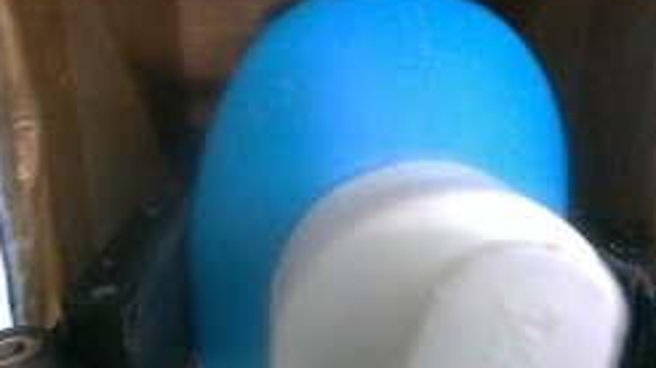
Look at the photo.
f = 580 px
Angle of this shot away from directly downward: 18°
